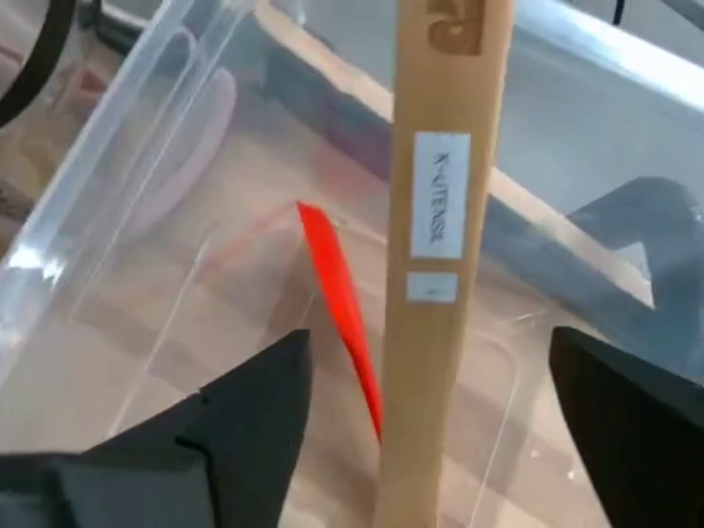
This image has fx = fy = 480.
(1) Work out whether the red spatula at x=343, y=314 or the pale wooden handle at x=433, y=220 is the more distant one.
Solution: red spatula
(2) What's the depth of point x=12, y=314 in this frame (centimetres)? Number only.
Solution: 22.7
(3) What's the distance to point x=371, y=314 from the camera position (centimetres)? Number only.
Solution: 23.3
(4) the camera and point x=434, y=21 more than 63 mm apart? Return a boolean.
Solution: true
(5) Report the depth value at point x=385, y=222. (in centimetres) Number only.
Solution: 24.3
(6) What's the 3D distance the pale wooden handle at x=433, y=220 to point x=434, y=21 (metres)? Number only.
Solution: 0.038
